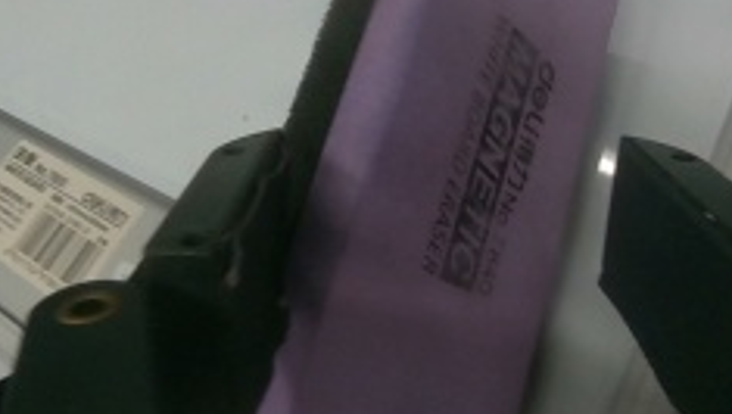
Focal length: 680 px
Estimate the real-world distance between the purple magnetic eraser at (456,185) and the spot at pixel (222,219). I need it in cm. 3.7
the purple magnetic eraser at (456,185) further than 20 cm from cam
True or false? False.
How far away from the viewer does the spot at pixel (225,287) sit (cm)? 7.0
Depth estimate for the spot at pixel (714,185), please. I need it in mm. 81
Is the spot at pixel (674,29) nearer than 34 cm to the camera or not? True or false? True.
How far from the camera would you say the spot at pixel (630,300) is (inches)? 3.6
